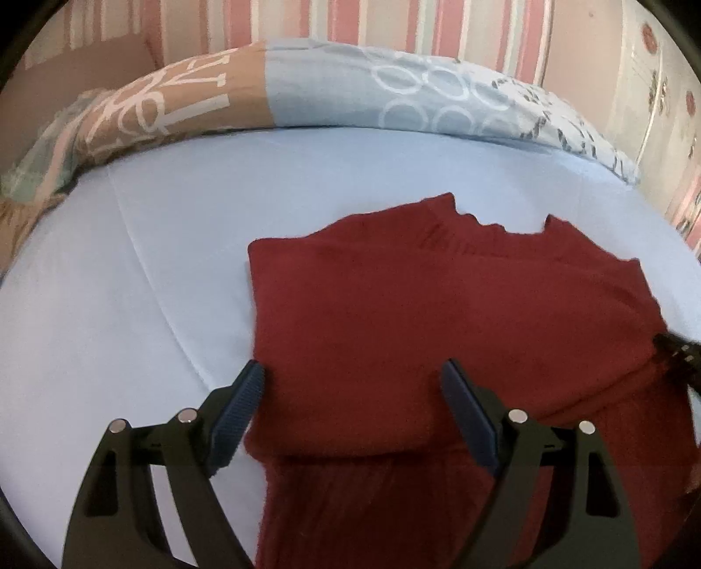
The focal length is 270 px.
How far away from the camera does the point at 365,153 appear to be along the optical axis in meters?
0.342

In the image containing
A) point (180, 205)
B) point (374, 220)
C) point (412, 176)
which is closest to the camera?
point (374, 220)

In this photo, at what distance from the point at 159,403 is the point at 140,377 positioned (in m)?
0.026

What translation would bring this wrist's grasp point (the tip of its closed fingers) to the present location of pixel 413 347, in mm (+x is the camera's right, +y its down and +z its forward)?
(33, -4, 5)

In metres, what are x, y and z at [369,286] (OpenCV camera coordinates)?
(0.011, -0.001, 0.161)

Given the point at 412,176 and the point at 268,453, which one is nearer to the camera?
the point at 268,453

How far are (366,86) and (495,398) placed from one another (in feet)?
1.596

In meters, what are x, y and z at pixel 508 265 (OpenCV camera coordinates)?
(0.120, -0.017, 0.180)

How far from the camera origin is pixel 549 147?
0.430m

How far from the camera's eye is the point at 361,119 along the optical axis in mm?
410

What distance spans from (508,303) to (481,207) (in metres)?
0.155

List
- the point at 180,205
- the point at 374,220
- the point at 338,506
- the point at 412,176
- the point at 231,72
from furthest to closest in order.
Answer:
the point at 231,72, the point at 412,176, the point at 180,205, the point at 374,220, the point at 338,506

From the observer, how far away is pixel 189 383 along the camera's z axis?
0.435 ft

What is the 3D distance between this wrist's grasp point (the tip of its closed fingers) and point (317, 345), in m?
0.018

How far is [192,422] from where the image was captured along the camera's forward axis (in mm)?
66

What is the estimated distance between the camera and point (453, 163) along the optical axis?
13.46 inches

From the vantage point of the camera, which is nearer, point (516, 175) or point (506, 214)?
point (506, 214)

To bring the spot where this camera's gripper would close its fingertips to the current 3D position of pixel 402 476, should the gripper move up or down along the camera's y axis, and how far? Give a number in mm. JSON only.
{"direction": "down", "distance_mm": 53}

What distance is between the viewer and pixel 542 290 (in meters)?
0.164

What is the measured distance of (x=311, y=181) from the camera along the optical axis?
28.3cm

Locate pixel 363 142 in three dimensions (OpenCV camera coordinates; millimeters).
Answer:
(19, -222, 371)

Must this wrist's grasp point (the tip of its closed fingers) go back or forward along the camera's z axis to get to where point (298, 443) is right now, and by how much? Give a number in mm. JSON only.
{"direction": "back", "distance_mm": 25}

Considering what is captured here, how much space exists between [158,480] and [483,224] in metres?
0.329

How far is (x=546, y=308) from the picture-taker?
0.498 ft

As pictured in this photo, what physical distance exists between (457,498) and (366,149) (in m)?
0.396

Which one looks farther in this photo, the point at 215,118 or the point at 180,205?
the point at 215,118

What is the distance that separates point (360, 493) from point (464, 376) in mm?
71
